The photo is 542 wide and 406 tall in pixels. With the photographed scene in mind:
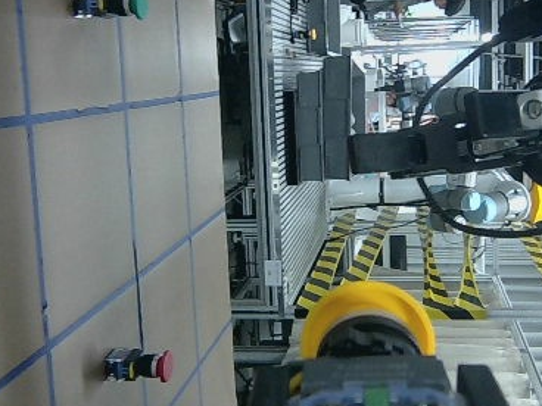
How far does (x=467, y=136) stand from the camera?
35.6 centimetres

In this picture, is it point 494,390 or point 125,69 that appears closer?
point 494,390

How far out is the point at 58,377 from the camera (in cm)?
77.5

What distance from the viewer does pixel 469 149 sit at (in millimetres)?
358

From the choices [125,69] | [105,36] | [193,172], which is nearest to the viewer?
[105,36]

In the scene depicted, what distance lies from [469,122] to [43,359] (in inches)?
21.95

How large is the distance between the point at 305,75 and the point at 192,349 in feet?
3.64

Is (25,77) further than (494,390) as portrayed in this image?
Yes

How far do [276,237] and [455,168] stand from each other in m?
1.64

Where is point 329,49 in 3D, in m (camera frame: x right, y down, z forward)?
(0.216, -0.574, 2.508)

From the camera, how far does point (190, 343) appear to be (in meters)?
1.22

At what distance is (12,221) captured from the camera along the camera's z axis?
2.249 feet

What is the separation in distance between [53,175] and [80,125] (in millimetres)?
86

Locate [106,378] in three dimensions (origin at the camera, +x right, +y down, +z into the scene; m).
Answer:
(-0.206, 0.222, 0.896)

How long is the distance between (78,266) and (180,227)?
0.36m

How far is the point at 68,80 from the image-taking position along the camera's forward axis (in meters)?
0.79

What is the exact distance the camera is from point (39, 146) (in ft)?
2.40

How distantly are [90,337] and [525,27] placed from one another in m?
0.64

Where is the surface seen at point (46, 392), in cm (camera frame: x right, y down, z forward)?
(-23.5, 19.8, 75.1)

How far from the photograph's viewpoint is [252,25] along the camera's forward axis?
191.4 cm

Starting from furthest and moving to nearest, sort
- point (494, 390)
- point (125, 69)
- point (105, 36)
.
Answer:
point (125, 69) > point (105, 36) > point (494, 390)

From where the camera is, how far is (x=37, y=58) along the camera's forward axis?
72.6 centimetres

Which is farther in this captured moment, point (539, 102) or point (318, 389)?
point (539, 102)
